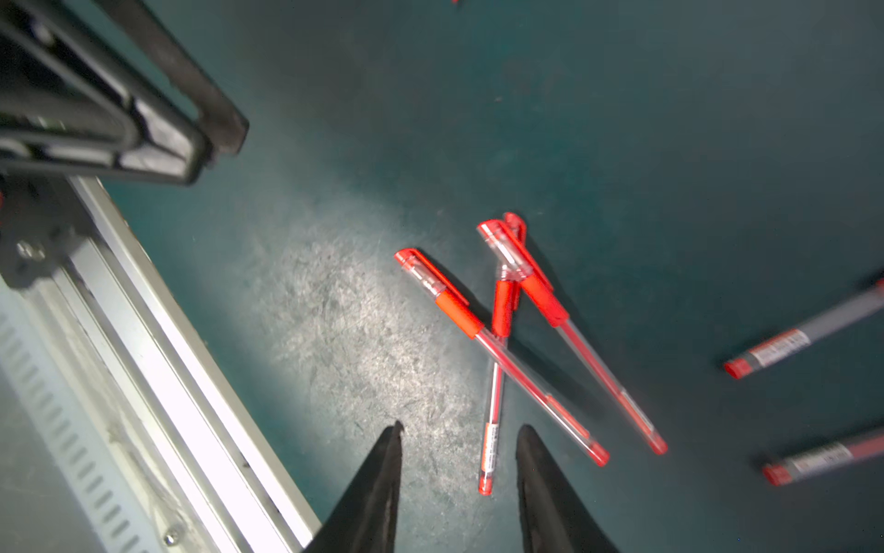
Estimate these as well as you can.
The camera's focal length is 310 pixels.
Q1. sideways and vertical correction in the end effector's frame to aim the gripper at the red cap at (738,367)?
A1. right: 15.1 centimetres, then down: 2.9 centimetres

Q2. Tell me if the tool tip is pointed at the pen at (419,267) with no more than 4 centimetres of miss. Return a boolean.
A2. true

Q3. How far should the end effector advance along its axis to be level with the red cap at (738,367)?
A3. approximately 6.4 centimetres

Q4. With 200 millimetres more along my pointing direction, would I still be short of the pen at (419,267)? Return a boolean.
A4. false

